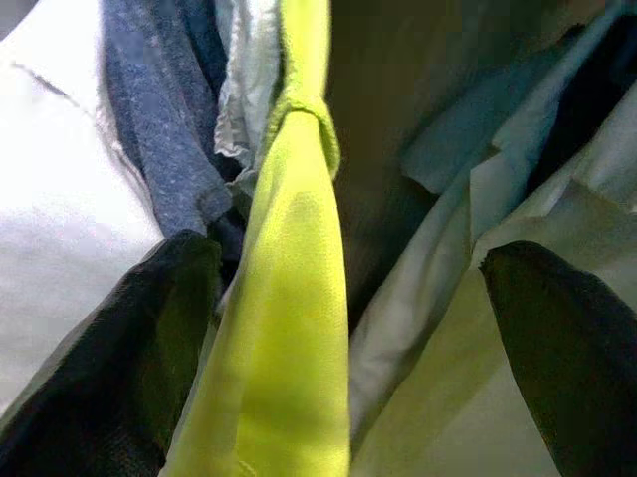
distance from camera to the yellow-green fabric strip @ (290, 299)?
Somewhere near 102 mm.
distance from camera to the spot at pixel (595, 191)?
Somewhere near 211 mm.
distance from camera to the spot at pixel (468, 260)?
Somewhere near 328 mm.
distance from camera to the spot at pixel (551, 290)?
Somewhere near 76 mm.
